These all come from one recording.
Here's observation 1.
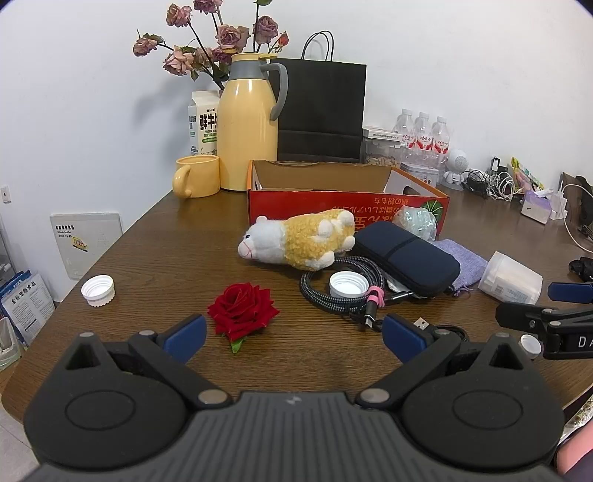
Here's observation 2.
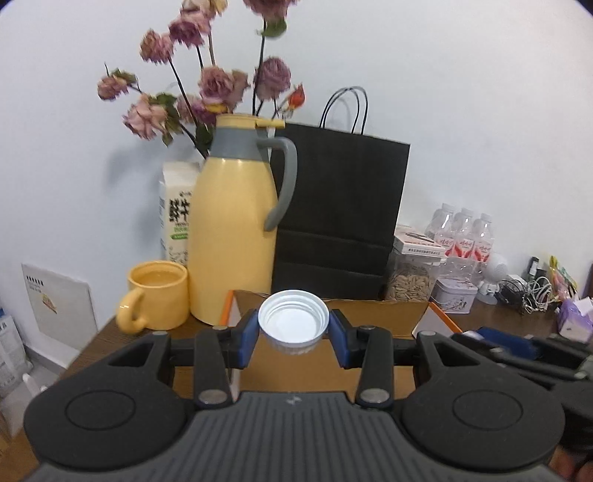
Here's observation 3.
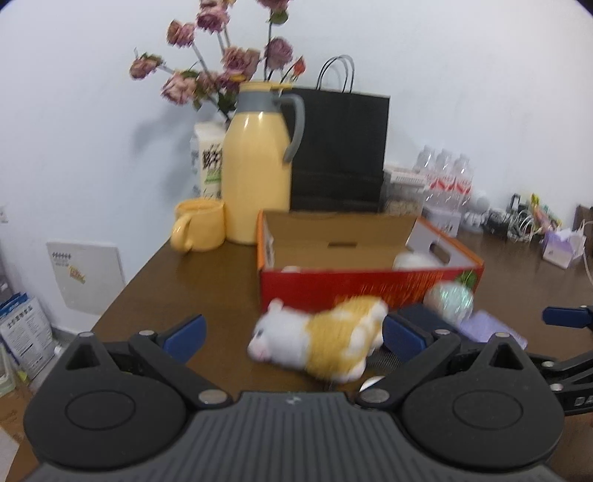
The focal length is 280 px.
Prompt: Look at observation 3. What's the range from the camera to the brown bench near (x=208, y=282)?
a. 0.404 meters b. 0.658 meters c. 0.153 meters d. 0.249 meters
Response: a

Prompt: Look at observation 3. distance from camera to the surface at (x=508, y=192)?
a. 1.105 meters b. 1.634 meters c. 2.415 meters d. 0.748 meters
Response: d

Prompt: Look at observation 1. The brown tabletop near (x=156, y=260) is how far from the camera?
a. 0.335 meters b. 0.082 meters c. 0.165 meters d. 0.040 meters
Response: a

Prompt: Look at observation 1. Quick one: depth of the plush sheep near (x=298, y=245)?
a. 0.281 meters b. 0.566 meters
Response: a

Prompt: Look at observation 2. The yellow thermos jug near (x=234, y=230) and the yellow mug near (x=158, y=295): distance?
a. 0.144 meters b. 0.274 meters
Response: a

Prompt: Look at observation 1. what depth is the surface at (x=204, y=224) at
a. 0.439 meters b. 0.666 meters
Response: a

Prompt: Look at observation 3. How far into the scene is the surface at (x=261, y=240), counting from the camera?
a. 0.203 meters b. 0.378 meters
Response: b

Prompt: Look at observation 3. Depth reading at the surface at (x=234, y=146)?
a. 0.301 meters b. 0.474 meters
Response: b

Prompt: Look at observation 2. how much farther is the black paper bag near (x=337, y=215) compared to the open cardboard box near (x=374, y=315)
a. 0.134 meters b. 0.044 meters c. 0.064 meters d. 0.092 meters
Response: d

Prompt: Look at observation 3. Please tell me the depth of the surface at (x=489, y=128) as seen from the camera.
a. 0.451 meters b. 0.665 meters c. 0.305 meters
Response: b

